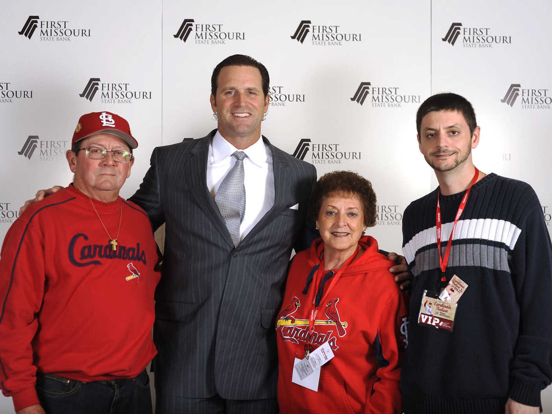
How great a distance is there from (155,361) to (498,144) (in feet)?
8.06

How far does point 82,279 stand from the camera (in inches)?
66.8

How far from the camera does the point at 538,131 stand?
3037 mm

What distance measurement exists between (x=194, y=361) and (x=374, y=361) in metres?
0.72

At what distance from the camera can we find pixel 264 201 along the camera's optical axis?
2082mm

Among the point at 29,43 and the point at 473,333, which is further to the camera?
the point at 29,43

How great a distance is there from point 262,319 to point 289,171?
2.18 ft

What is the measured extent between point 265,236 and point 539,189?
6.76 ft

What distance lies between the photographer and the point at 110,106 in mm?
2956

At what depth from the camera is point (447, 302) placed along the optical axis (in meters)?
1.65

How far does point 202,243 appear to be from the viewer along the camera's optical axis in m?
1.96

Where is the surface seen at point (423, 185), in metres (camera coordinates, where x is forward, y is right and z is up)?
(3.05, 0.96, 0.14)

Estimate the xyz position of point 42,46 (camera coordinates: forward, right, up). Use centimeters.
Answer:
(296, -147, 101)

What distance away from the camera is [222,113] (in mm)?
2071

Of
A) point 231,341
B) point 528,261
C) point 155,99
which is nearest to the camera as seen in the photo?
point 528,261

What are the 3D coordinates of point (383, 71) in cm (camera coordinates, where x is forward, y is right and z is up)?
(302, 69, 87)

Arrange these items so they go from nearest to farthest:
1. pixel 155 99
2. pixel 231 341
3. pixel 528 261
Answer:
pixel 528 261 → pixel 231 341 → pixel 155 99

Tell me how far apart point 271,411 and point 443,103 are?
1.46m

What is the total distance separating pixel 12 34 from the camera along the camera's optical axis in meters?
2.97

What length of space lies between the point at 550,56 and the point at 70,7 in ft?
10.1

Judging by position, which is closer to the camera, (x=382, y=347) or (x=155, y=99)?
(x=382, y=347)

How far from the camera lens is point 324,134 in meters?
3.00

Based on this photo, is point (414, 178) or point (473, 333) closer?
point (473, 333)
